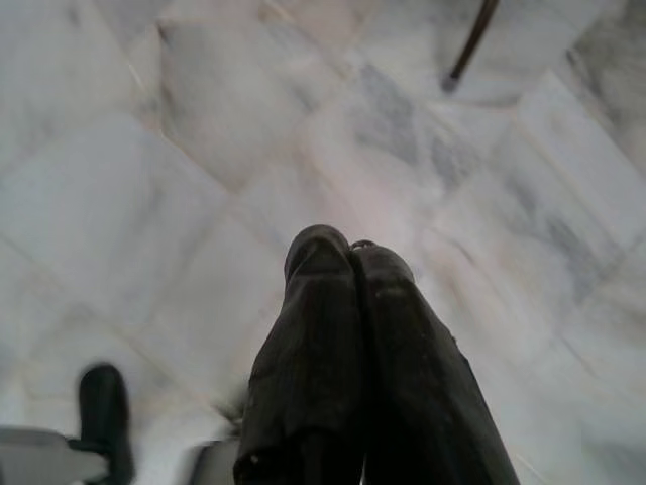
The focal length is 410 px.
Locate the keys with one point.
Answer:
(362,244)

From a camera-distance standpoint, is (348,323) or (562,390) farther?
(562,390)

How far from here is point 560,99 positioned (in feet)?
2.445

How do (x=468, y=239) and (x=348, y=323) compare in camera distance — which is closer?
(x=348, y=323)

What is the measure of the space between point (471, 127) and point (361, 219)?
257 mm

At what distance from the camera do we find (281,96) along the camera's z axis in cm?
70.6

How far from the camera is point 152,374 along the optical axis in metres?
0.635

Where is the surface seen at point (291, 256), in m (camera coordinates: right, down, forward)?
(-0.007, 0.003, 0.086)

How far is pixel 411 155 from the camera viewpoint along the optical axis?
707 mm

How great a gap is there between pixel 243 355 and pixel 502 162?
543 mm

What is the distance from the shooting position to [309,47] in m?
0.723

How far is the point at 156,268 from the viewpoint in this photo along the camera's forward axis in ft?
2.151

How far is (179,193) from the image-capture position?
2.211 ft

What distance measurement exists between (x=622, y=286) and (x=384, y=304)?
81.7cm

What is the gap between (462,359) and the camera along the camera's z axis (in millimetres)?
65

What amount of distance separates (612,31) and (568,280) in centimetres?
50.9

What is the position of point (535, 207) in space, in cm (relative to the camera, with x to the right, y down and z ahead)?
(36.7, -5.5, 71.0)
